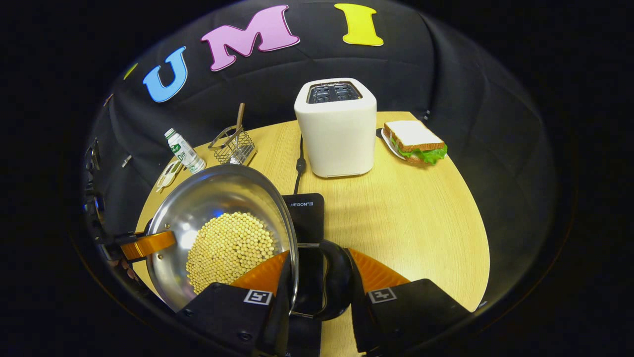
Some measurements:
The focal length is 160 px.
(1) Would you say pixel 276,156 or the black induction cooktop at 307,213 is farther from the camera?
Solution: pixel 276,156
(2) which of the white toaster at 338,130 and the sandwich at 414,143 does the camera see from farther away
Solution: sandwich
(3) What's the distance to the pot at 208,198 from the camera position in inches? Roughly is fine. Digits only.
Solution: 8
